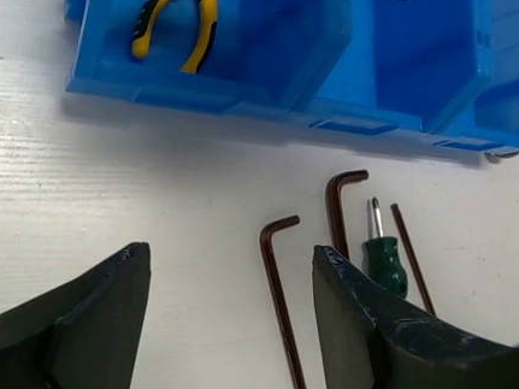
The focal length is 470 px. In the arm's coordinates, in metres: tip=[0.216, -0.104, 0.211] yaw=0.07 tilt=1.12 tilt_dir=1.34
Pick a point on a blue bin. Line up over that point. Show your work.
Blue bin: pixel (465, 65)
Spot straight below the gripper: (84, 263)
Gap right in the image: about 0.264 m
Gap up in the image: about 0.159 m
Image right, in the arm's axes = (cos(yaw), sin(yaw)) = (cos(0.07), sin(0.07)) = (0.998, 0.070)
Image up, in the arm's axes = (-sin(yaw), cos(yaw)) = (-0.070, 0.998)
Move = gap right * image right + gap up * image up = 0.264 * (0.998, 0.070) + 0.159 * (-0.070, 0.998) = (0.252, 0.177) m
Goal = tip + move = (0.216, -0.104) + (0.252, 0.177) = (0.468, 0.073) m
Distance to move = sqrt(0.252^2 + 0.177^2) = 0.308 m
Already lined up (within 0.02 m)? 0.308 >= 0.02, so no
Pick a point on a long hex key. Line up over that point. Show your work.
Long hex key: pixel (267, 248)
Spot straight below the gripper: (84, 263)
Gap right in the image: about 0.143 m
Gap up in the image: about 0.014 m
Image right, in the arm's axes = (cos(yaw), sin(yaw)) = (cos(0.07), sin(0.07)) = (0.998, 0.070)
Image up, in the arm's axes = (-sin(yaw), cos(yaw)) = (-0.070, 0.998)
Move = gap right * image right + gap up * image up = 0.143 * (0.998, 0.070) + 0.014 * (-0.070, 0.998) = (0.142, 0.024) m
Goal = tip + move = (0.216, -0.104) + (0.142, 0.024) = (0.358, -0.080) m
Distance to move = sqrt(0.142^2 + 0.024^2) = 0.144 m
Already lined up (within 0.02 m)? 0.144 >= 0.02, so no
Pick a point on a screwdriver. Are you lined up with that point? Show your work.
Screwdriver: pixel (384, 269)
Spot straight below the gripper: (84, 263)
Gap right in the image: about 0.254 m
Gap up in the image: about -0.003 m
Image right, in the arm's axes = (cos(yaw), sin(yaw)) = (cos(0.07), sin(0.07)) = (0.998, 0.070)
Image up, in the arm's axes = (-sin(yaw), cos(yaw)) = (-0.070, 0.998)
Move = gap right * image right + gap up * image up = 0.254 * (0.998, 0.070) + (-0.003) * (-0.070, 0.998) = (0.254, 0.015) m
Goal = tip + move = (0.216, -0.104) + (0.254, 0.015) = (0.470, -0.089) m
Distance to move = sqrt(0.254^2 + 0.015^2) = 0.254 m
Lined up (within 0.02 m)? 0.254 >= 0.02, so no
